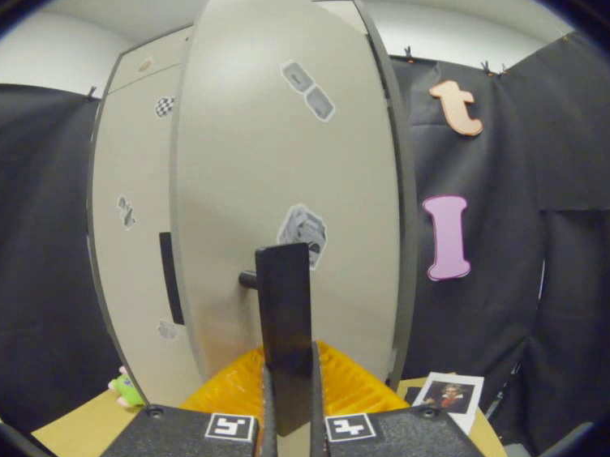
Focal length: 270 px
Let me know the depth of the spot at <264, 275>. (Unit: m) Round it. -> Maybe 0.11 meters.
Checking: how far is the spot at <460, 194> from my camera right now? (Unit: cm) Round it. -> Close to 78 centimeters.
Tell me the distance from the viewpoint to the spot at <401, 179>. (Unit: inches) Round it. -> 11 inches or so.
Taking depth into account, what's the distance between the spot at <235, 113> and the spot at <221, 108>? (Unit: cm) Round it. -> roughly 1 centimeter
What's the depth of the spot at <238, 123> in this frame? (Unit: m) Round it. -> Looks like 0.14 meters.
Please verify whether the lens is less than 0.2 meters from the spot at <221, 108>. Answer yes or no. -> yes
